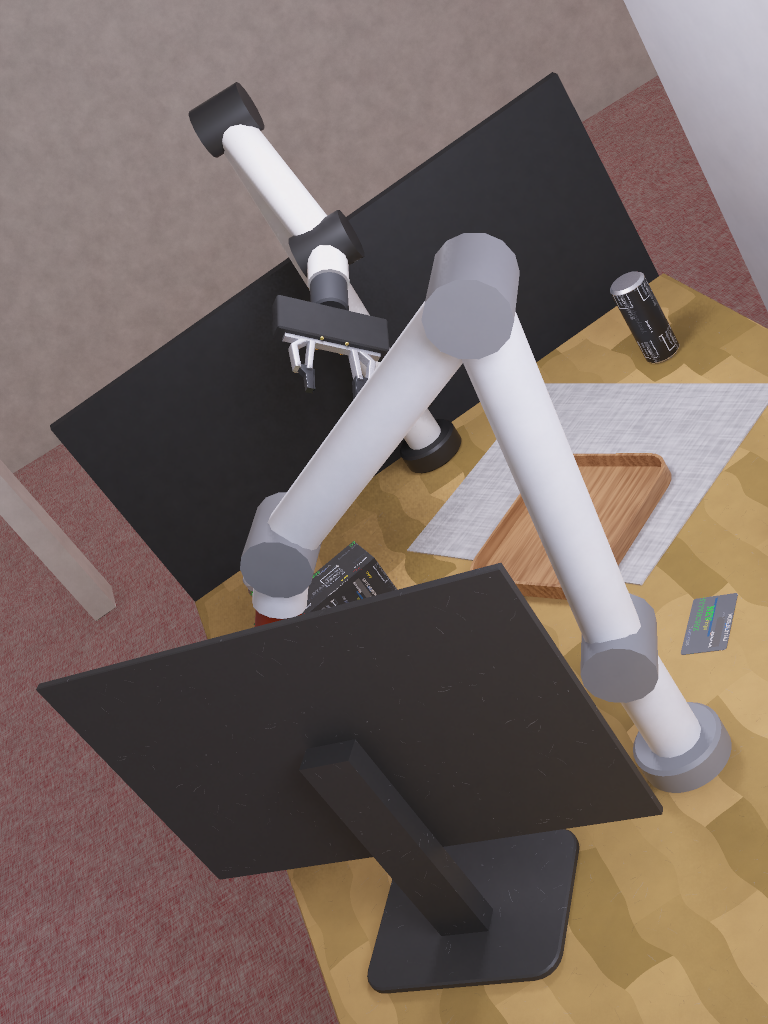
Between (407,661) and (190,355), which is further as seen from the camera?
(190,355)

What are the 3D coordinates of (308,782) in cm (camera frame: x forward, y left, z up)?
(128.9, 7.2, -25.8)

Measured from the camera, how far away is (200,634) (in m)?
3.60

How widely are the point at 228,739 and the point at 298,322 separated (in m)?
0.65

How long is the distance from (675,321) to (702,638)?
0.69 metres

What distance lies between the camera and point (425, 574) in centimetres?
188.6

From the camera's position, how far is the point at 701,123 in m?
2.02

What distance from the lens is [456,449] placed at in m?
2.09

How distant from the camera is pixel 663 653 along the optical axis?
1518 millimetres

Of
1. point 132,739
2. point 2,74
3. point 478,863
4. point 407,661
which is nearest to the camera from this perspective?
point 407,661

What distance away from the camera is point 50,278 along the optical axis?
16.164ft

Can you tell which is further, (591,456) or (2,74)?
(2,74)

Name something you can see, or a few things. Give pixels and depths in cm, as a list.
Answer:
- can (644, 317): 192.8 cm
- monitor (382, 765): 124.4 cm

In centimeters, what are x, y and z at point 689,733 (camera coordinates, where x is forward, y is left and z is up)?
(133.8, -30.2, -21.9)

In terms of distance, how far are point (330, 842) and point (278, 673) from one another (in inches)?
9.77

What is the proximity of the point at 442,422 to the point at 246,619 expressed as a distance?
43.1cm

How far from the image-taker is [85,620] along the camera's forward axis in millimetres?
4015

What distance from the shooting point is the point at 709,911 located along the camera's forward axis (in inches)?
48.56
